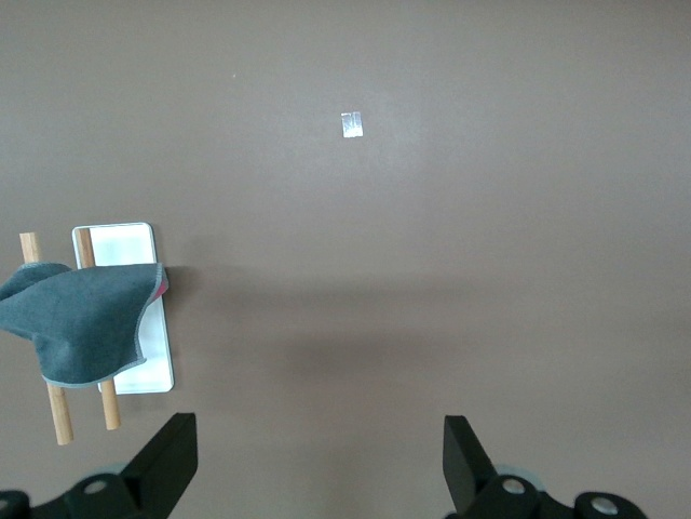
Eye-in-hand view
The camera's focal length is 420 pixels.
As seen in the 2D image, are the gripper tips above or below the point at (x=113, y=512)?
Above.

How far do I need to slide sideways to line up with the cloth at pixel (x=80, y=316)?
Left: 10.8 in.

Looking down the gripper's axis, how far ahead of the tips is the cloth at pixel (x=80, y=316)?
~10.8 in.

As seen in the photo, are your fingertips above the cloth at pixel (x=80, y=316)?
No.

